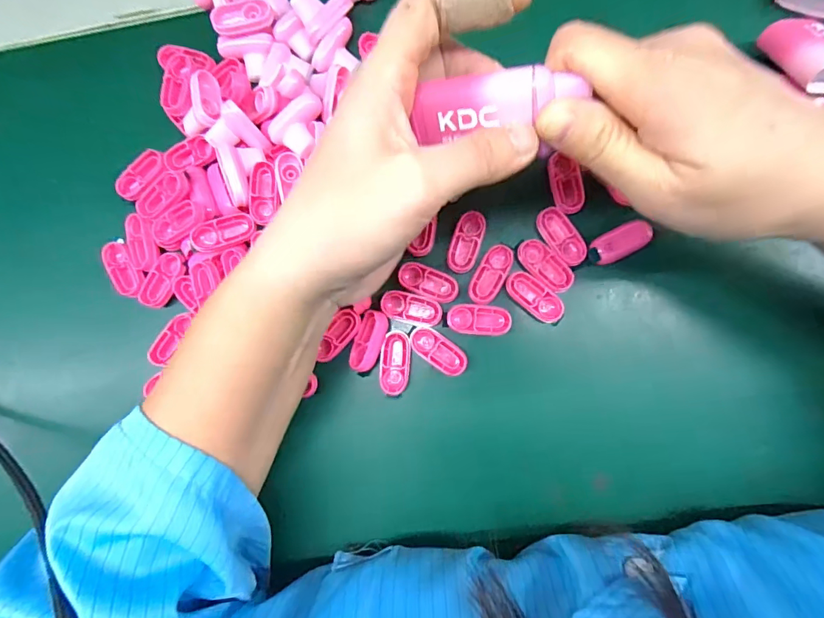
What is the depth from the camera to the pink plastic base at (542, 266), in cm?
24.0
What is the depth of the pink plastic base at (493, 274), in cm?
24.2
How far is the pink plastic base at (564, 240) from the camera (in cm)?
23.9
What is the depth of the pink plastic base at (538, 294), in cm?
24.0
